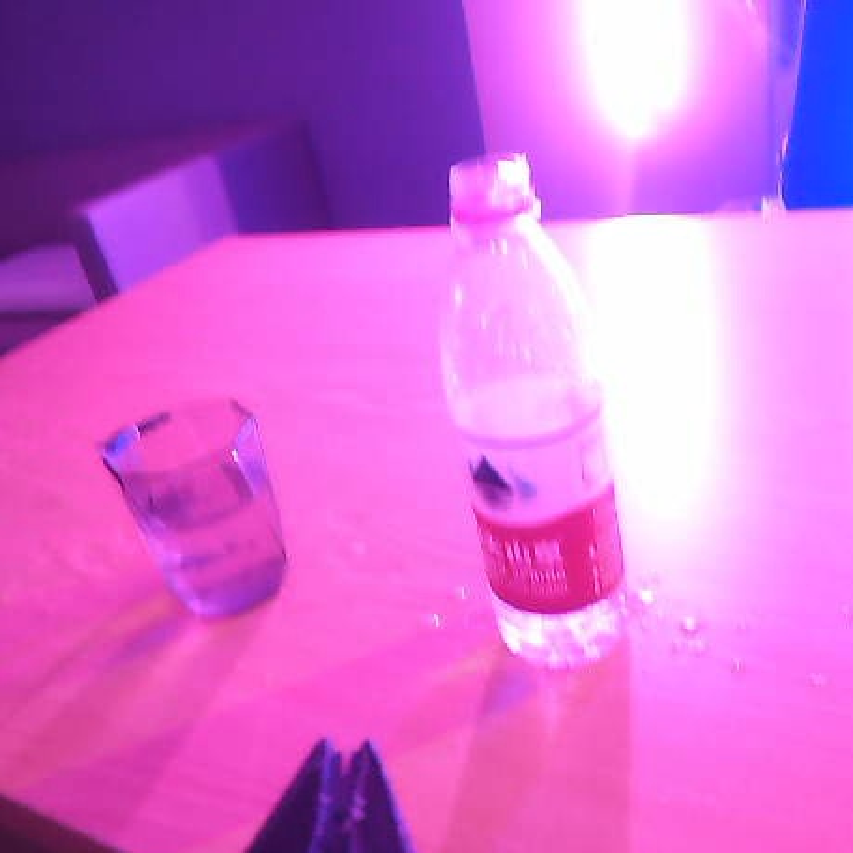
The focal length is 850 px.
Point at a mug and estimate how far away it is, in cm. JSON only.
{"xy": [199, 504], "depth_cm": 43.8}
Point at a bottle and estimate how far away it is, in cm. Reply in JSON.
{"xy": [535, 421], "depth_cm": 33.5}
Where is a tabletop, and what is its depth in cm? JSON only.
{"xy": [827, 412], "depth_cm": 54.0}
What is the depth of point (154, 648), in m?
0.473
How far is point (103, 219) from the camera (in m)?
1.878
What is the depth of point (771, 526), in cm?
45.7
